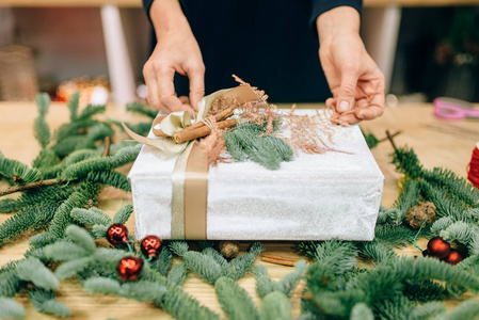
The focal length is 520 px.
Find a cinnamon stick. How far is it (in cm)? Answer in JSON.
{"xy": [201, 130], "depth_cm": 63.5}
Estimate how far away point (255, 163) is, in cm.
59.1
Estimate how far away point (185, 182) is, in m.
0.570
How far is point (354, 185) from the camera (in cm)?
57.6
